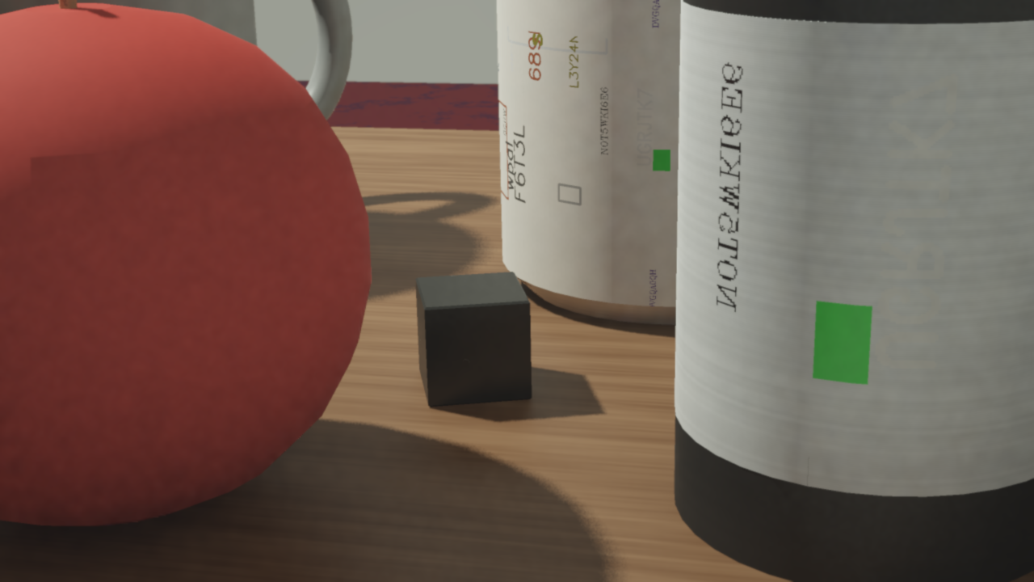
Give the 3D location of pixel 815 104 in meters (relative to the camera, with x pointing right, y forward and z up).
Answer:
(0.037, 0.177, 0.023)

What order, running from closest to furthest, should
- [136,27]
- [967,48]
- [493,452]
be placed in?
1. [967,48]
2. [136,27]
3. [493,452]

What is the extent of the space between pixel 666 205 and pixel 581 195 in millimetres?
18

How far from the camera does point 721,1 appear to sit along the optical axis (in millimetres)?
184

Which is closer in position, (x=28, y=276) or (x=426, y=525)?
(x=28, y=276)

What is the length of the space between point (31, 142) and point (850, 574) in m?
0.122

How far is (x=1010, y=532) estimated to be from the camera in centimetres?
19.4

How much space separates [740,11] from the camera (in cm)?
18.2

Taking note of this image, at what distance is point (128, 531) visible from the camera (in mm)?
216

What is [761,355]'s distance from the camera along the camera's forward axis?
19.1 centimetres

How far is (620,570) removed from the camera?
0.662 ft

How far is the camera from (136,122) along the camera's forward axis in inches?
7.26

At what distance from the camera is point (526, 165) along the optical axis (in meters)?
0.305

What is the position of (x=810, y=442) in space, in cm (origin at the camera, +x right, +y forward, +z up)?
(3.9, 19.0, -2.0)

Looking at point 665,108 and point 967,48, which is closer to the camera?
point 967,48

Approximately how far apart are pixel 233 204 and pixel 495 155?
283mm

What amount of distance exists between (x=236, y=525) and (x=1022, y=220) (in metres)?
0.122
